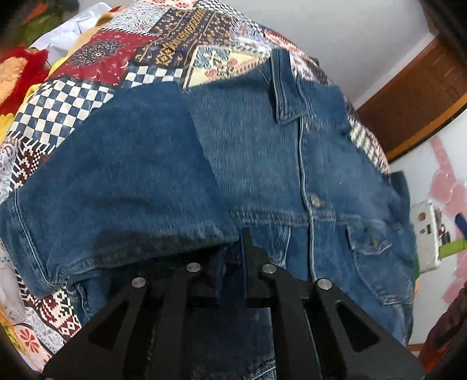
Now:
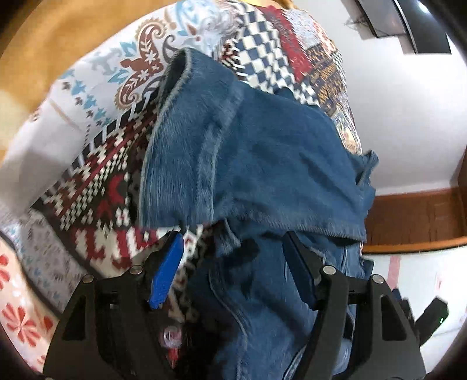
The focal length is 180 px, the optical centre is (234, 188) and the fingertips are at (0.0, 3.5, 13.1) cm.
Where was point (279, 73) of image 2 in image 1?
[87, 101]
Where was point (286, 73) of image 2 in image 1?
[92, 95]
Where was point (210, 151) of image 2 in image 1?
[28, 246]
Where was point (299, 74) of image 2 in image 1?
[120, 71]
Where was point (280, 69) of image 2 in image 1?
[86, 97]
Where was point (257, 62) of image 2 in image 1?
[54, 126]
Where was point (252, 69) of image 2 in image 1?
[55, 137]
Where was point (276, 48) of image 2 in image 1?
[69, 91]
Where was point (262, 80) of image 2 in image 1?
[67, 132]
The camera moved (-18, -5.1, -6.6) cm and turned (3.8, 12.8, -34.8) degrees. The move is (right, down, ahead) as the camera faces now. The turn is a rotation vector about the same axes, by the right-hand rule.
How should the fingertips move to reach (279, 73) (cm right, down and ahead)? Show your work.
In image 1: (87, 101)
Lens distortion: too large to triangulate
Depth ≈ 18.3 cm
Right of the camera ≈ 5.5 cm
Down from the camera ≈ -14.0 cm
Offset = (right, down, depth) − fingertips = (5.5, -14.0, 18.3) − (0.0, 3.5, 13.1) = (5.5, -17.5, 5.2) cm
Between the fingers? no
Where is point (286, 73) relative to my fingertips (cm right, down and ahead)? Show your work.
In image 1: (92, 95)
Lens distortion: too large to triangulate
Depth ≈ 19.5 cm
Right of the camera ≈ 6.8 cm
Down from the camera ≈ -15.0 cm
Offset = (right, down, depth) − fingertips = (6.8, -15.0, 19.5) − (0.0, 3.5, 13.1) = (6.8, -18.5, 6.4) cm
Between the fingers? no
